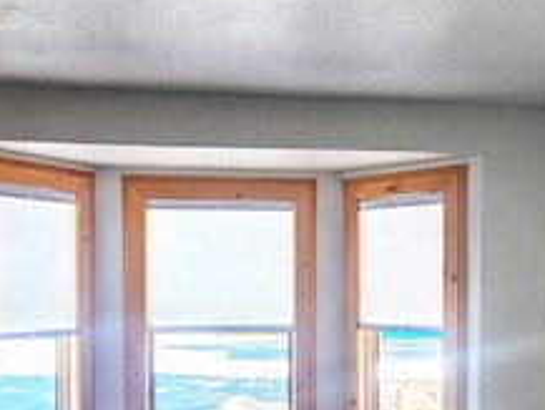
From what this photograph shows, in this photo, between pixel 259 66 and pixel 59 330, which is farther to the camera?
pixel 59 330

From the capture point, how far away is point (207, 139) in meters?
3.75

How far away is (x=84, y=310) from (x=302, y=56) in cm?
203

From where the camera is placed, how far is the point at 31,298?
3966 millimetres

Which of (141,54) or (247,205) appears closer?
(141,54)

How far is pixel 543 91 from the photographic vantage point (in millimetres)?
3559

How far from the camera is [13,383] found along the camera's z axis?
154 inches

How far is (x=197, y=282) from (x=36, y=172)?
107 centimetres

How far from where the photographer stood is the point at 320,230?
443 cm

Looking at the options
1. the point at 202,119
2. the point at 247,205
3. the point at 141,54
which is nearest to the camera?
the point at 141,54

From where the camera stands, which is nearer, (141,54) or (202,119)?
(141,54)

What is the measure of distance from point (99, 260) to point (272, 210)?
3.45 ft

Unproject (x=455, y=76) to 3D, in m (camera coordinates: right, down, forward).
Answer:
(0.82, -0.55, 3.32)

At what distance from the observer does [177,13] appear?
8.60 ft

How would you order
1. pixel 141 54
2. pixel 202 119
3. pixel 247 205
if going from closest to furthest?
pixel 141 54
pixel 202 119
pixel 247 205

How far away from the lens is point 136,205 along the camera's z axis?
437 centimetres

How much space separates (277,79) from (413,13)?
39.2 inches

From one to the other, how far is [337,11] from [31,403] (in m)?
2.71

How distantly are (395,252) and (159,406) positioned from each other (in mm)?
1673

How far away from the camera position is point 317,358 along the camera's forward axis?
4.34 meters

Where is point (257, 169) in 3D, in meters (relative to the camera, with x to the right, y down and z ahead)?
(-0.08, -0.19, 4.35)

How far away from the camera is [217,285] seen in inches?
172

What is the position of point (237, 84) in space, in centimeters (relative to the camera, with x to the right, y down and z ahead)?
(-16, -54, 354)
